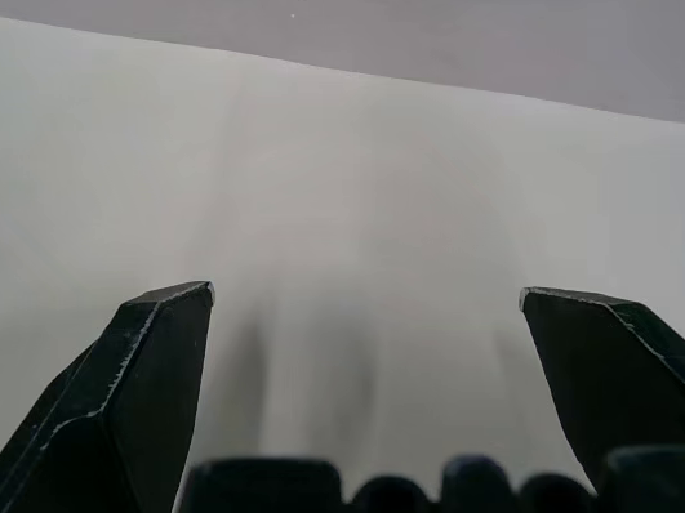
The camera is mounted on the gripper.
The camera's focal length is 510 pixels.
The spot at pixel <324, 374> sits 12.3 centimetres from the camera.
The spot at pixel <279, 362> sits 12.3 centimetres from the camera.
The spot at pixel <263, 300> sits 13.4 centimetres from the camera.
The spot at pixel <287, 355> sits 12.5 centimetres from the camera.
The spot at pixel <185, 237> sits 14.3 centimetres from the camera.
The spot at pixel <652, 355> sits 6.6 centimetres from the camera.
